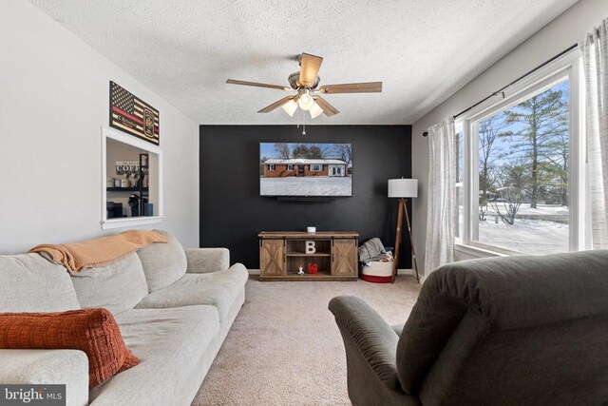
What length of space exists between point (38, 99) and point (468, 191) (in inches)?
153

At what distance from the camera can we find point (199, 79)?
283 cm

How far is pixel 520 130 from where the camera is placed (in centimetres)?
235

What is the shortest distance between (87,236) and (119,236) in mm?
251

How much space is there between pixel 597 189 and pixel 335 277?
3.04m

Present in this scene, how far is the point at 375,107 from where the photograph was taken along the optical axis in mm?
3711

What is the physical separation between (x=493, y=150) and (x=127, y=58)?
363 centimetres

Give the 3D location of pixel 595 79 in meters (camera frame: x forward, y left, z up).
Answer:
(1.56, -1.72, 0.73)

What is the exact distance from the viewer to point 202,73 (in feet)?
8.87

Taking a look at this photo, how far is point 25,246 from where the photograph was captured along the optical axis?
5.56 ft

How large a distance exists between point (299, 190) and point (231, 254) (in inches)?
63.1

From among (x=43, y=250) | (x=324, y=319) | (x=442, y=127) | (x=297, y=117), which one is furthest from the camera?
(x=297, y=117)

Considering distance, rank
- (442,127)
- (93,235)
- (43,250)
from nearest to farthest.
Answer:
(43,250), (93,235), (442,127)

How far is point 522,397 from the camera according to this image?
70 centimetres

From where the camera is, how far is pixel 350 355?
1.34 meters

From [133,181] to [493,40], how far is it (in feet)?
13.0

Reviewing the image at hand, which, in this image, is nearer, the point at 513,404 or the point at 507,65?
the point at 513,404

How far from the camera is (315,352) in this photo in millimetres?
2141

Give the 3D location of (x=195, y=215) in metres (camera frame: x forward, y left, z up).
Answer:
(4.38, 1.79, -0.20)

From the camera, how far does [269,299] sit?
3.31 m

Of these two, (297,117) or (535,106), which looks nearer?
(535,106)

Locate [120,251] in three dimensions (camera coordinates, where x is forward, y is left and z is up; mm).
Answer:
(2021, 1400, -369)
